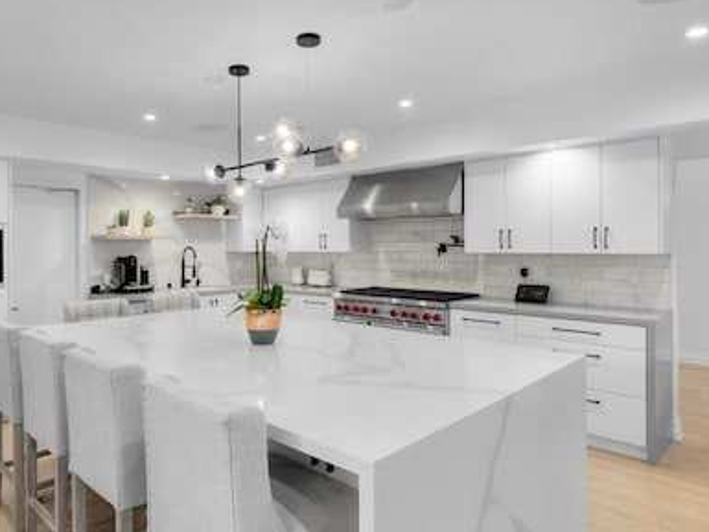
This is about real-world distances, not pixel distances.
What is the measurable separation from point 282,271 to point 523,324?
3.38m

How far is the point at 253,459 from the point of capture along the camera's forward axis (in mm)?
1339

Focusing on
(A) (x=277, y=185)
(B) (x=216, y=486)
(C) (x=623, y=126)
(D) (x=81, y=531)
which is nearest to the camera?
(B) (x=216, y=486)

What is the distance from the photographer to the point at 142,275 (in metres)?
5.54

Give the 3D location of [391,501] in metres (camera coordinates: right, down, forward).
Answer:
(0.08, 0.55, 1.27)

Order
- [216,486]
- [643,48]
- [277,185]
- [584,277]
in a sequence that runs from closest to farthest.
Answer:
[216,486], [643,48], [584,277], [277,185]

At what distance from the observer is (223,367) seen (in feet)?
6.87

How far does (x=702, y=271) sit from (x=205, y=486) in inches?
282

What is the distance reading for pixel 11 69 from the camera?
2865 mm

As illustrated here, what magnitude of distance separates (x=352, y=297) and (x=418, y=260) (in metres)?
0.84

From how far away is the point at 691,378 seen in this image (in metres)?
6.22

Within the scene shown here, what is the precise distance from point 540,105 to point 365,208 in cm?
187

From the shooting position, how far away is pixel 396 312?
16.2 feet

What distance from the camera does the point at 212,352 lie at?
2.38m

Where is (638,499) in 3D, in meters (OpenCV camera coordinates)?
(1.55, 1.31, 3.27)

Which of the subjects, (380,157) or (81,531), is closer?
(81,531)

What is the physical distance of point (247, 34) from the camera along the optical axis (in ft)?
8.59

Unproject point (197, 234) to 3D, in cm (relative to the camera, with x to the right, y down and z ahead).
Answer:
(-198, -40, 626)

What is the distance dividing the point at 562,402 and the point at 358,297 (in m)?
3.14

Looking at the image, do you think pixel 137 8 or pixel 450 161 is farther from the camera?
pixel 450 161

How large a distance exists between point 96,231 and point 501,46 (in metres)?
4.20

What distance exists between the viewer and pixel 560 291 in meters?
4.77

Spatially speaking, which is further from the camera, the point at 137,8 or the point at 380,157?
the point at 380,157
